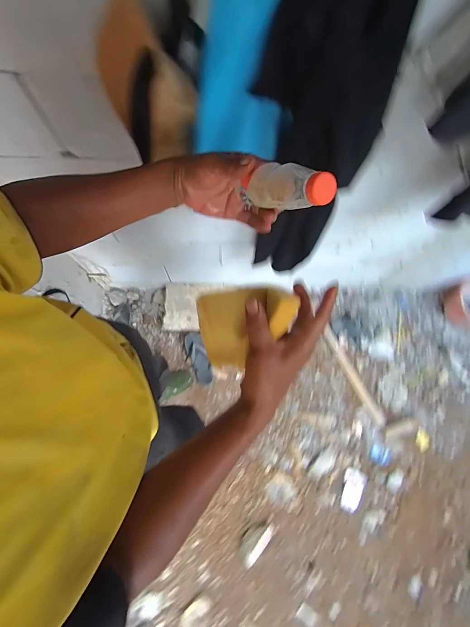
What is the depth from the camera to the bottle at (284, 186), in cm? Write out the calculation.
Edges: (242, 185), (336, 191)
Actual size across the view ≈ 9.5 cm
Apparent size = √((336 - 242)² + (191 - 185)²) = 94 px
Focal length ≈ 300 px
Depth = focal length · actual size / apparent size = 300 · 9.5 / 94 = 30.3 cm
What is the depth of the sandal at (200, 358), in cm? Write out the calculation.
Edges: (188, 332), (207, 384)
Actual size across the view ≈ 26.2 cm
Apparent size = √((207 - 188)² + (384 - 332)²) = 55 px
Depth = focal length · actual size / apparent size = 300 · 26.2 / 55 = 142.9 cm
